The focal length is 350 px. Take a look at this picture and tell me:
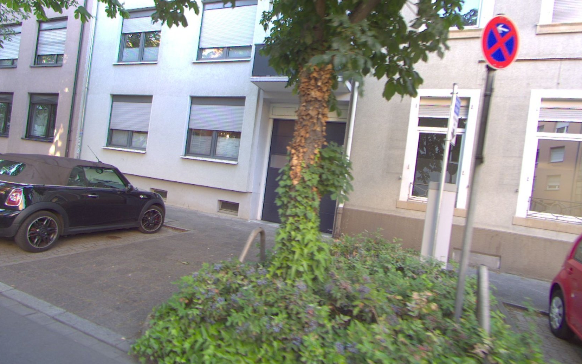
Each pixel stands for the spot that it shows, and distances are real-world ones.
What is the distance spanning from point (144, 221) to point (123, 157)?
5.72m

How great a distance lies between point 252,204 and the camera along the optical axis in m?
10.3

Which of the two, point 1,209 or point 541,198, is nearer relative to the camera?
point 1,209

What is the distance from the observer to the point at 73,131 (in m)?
13.2

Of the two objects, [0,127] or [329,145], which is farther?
[0,127]

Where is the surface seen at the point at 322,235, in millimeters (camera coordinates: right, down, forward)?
(298, 490, 3312)

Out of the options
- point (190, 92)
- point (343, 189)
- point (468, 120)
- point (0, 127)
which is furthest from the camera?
point (0, 127)

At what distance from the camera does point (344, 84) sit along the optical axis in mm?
2387

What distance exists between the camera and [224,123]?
1064 centimetres

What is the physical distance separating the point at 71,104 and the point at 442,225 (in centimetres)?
1390

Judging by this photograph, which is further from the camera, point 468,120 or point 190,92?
point 190,92

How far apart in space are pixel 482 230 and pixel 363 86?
6.71 meters

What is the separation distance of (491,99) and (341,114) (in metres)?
1.29

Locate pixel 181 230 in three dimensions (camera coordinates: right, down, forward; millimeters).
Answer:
(-2597, 1102, 8103)

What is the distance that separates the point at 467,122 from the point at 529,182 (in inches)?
69.4

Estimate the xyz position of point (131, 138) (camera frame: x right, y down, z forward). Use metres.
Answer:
(-5.73, -1.51, 12.27)

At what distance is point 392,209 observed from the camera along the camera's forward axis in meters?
8.60

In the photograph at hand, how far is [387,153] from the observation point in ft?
28.5

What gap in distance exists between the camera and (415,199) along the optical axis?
8594 mm

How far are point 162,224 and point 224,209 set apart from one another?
10.4 ft

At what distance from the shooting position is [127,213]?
6783mm

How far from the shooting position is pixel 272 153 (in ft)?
35.0

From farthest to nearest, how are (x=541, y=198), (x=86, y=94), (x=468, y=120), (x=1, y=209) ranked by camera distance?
(x=86, y=94) → (x=468, y=120) → (x=541, y=198) → (x=1, y=209)
